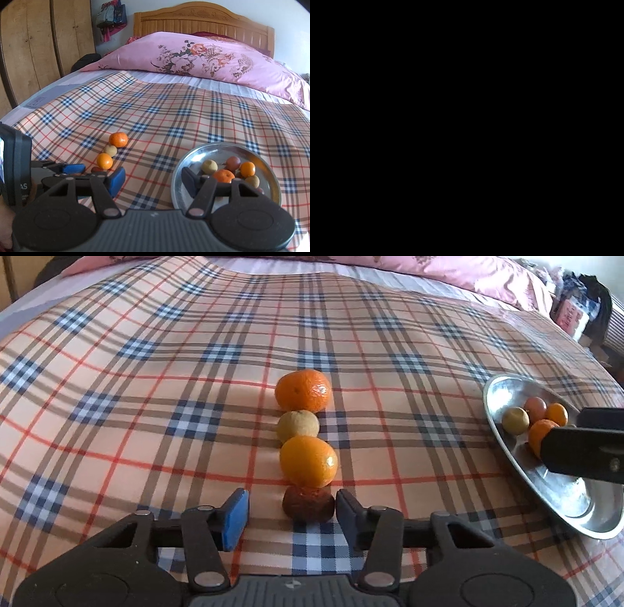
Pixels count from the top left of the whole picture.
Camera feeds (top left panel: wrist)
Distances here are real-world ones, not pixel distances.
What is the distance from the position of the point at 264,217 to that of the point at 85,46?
8.331 feet

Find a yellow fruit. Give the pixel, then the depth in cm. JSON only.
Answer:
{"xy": [209, 166], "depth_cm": 24.7}

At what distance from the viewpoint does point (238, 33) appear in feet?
4.148

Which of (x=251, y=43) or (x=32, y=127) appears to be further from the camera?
(x=251, y=43)

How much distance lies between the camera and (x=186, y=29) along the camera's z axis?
1.502 m

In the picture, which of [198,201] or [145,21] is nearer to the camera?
[198,201]

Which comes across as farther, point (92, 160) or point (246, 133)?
point (246, 133)

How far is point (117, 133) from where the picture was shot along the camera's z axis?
0.324 metres

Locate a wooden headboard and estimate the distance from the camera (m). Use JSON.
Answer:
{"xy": [203, 21], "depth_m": 1.349}

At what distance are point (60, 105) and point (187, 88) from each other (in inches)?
19.25

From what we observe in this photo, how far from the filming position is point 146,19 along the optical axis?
1566 mm

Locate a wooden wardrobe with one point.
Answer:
(39, 48)

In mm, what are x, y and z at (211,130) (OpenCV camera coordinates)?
(147, -16, 356)

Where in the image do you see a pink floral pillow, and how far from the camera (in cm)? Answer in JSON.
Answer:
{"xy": [203, 56], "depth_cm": 67.8}

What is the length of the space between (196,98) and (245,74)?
0.446 meters

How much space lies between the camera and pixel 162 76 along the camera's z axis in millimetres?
760

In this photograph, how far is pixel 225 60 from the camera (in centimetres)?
65.6

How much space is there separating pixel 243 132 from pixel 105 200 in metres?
0.383

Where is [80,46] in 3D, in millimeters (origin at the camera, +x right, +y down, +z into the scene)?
(-1142, -1375, 1685)

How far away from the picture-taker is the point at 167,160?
296 mm

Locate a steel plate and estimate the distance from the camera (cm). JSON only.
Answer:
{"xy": [194, 155], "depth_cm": 27.1}

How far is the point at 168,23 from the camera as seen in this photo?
1.523 meters
